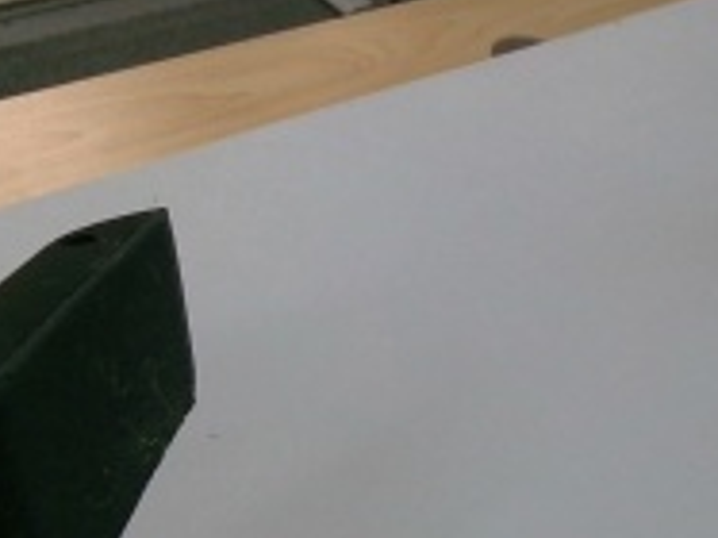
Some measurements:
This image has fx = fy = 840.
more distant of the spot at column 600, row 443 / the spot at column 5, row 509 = the spot at column 600, row 443
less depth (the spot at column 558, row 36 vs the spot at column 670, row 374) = the spot at column 670, row 374
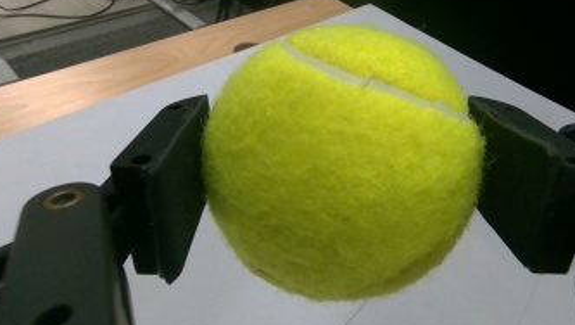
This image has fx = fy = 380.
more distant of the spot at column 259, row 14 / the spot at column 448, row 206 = the spot at column 259, row 14
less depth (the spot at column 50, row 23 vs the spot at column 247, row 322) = the spot at column 247, row 322
